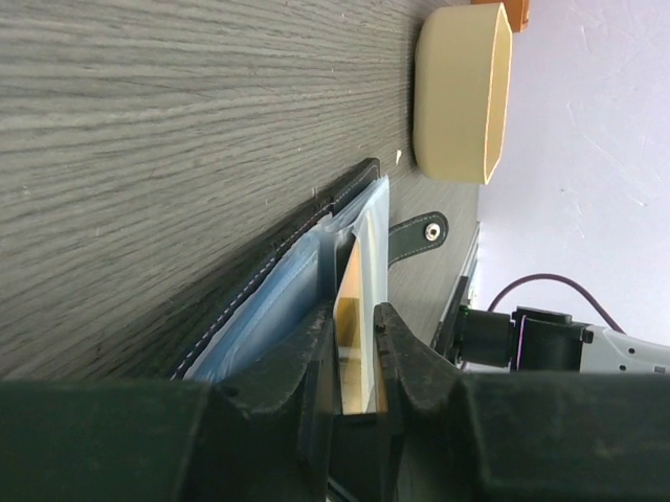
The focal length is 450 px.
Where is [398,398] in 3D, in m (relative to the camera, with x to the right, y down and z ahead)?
(0.010, 0.023, 0.070)

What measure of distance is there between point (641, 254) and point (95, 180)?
82.2 centimetres

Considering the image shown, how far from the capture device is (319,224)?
0.140m

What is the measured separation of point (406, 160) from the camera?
26.1 centimetres

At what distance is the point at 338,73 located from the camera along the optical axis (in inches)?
6.23

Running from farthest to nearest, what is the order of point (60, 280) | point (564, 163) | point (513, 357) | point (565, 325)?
point (564, 163) → point (513, 357) → point (565, 325) → point (60, 280)

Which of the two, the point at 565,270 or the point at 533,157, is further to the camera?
the point at 565,270

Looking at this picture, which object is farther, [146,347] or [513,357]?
[513,357]

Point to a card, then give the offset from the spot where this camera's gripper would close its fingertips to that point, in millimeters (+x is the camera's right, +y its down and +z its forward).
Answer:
[358, 298], offset (2, -2, 8)

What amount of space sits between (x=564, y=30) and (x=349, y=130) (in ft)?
2.026

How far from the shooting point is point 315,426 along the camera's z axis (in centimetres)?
9.1

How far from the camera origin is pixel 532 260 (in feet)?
2.538

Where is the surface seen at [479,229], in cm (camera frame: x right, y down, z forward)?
(25.5, -3.8, 78.3)

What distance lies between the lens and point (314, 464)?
0.090m

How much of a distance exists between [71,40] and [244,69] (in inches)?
1.76

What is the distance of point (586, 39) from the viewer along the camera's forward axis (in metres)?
0.620

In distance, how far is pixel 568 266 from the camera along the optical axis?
75.2 centimetres

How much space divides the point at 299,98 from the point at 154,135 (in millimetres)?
60
